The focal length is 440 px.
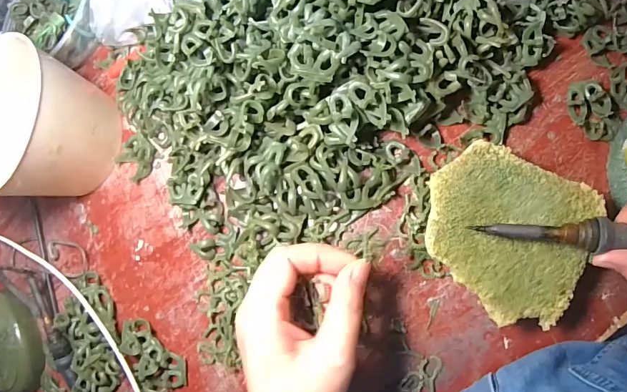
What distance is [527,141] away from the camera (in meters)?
0.292

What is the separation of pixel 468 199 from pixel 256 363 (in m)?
0.158

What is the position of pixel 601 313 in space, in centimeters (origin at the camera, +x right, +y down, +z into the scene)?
(21.3, 9.0, 27.2)

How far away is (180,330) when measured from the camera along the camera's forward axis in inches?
13.03

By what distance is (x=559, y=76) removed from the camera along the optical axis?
0.290 metres

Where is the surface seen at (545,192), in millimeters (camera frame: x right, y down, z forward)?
(144, -3, 248)

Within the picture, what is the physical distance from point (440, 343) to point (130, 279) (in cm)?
25.0

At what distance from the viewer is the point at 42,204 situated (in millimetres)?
378

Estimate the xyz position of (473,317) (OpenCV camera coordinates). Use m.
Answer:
(0.112, 0.087, 0.290)

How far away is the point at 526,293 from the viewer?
24.6 cm

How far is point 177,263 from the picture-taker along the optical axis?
1.104ft

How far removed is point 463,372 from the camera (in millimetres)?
286

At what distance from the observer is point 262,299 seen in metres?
0.236

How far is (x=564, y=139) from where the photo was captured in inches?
11.31
